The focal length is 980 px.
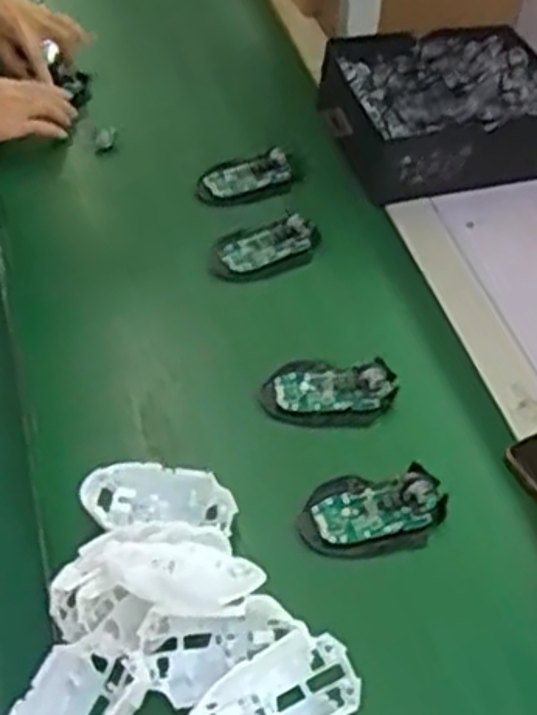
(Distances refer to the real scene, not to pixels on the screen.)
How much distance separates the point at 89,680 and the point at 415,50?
30.33 inches

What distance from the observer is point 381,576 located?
0.752 metres

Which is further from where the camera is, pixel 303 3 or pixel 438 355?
pixel 303 3

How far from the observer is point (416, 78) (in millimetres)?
1077

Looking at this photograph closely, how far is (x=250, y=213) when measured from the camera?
1029 millimetres

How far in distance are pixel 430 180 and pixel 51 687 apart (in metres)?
0.633

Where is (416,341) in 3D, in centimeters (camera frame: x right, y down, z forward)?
(13.3, -1.4, 87.8)

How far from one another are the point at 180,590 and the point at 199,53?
751 millimetres

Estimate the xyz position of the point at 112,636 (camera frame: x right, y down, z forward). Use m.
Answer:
(-0.103, 0.186, 0.653)

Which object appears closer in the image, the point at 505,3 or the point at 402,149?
the point at 402,149

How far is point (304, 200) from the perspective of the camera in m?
1.028

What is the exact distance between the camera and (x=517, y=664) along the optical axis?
72.8cm

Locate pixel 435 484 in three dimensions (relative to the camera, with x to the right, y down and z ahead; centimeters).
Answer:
(13.1, 10.0, 76.4)

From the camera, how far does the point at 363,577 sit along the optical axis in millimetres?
749

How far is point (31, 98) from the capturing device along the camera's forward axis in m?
1.092

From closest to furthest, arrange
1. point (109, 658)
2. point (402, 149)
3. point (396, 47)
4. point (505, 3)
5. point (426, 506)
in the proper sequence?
point (109, 658)
point (426, 506)
point (402, 149)
point (396, 47)
point (505, 3)

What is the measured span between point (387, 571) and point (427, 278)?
319 millimetres

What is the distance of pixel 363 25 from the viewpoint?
110.0 cm

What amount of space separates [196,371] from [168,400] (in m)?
0.042

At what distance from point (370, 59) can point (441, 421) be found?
1.509 ft

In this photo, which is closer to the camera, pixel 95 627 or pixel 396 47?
pixel 95 627

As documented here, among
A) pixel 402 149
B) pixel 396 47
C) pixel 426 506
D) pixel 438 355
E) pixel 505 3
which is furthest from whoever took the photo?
pixel 505 3

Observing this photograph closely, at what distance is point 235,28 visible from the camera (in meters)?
1.191
